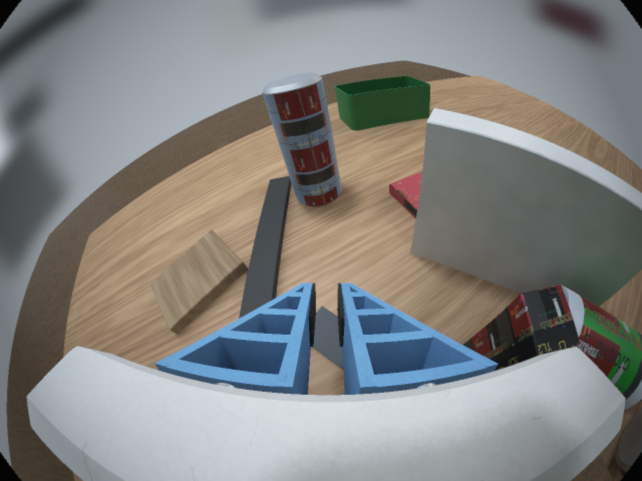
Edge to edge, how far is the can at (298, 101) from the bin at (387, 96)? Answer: Approximately 141 mm
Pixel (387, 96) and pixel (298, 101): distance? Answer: Approximately 237 mm
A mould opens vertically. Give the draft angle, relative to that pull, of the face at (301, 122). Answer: Approximately 0°
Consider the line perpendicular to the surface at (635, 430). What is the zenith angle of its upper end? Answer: Approximately 90°
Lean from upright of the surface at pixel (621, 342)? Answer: Approximately 86°
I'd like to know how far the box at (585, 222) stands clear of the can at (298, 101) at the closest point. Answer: Approximately 94 mm
